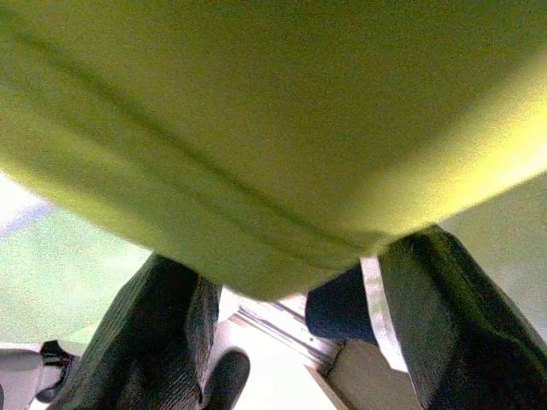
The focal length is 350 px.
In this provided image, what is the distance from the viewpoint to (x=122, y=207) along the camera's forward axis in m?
0.063

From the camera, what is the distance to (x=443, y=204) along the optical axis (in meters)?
0.066

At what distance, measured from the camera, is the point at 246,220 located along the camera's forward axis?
6.1 centimetres

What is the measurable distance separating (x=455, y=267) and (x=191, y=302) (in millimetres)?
52

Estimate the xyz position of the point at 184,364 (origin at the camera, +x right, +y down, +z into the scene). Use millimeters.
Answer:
(-17, 31, 65)

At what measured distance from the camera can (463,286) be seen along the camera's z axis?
65 mm

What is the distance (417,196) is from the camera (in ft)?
0.207

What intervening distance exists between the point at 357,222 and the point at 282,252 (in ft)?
0.050

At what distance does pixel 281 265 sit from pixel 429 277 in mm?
30

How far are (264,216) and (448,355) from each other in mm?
43

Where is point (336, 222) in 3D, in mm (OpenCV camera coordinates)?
(12, 4, 64)

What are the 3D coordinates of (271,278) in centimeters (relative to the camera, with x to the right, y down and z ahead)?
(0.0, 1.5, 6.8)

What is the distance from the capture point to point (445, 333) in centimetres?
6.4

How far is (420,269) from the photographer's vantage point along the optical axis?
72 millimetres

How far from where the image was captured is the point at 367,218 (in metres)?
0.065

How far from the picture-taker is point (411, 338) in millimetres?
78

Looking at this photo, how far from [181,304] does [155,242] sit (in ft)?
0.042
